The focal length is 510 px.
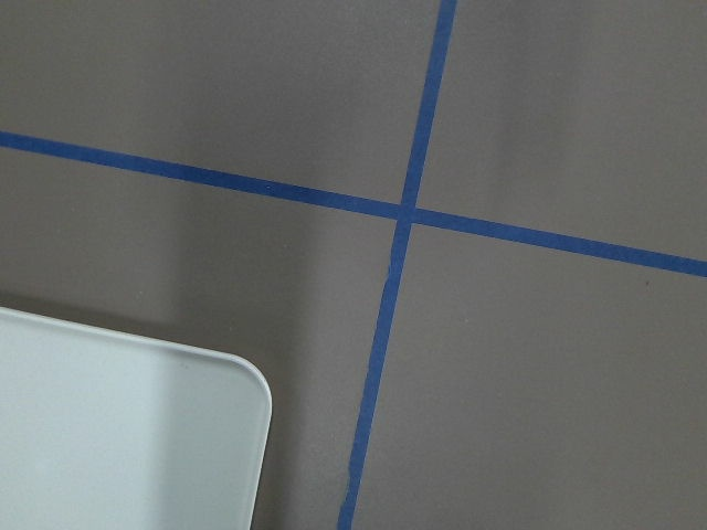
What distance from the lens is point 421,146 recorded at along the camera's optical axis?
1.084 feet

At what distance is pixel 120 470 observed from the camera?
0.354 metres

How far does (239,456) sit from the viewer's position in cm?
35.1

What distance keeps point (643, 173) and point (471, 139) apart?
4.45 inches

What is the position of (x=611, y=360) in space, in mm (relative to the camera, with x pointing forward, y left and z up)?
(341, -172, -65)

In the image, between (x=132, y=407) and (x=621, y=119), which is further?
(x=132, y=407)

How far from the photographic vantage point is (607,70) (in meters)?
0.323

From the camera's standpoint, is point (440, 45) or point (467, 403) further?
point (467, 403)

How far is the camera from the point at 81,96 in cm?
33.4

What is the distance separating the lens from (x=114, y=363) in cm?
34.7

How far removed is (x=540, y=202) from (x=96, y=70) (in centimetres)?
30.3

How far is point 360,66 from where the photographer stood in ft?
1.074

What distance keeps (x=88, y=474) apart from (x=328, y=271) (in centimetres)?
22.1

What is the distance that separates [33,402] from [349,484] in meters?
0.226

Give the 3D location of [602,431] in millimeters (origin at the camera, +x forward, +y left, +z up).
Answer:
(346, -169, -114)

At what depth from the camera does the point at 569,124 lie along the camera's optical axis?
1.071ft

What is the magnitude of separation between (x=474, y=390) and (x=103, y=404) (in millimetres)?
254

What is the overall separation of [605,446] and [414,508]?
0.451 feet

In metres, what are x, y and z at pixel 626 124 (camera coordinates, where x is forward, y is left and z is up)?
(0.325, -0.175, 0.089)

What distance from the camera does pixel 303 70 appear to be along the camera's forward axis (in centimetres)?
32.9
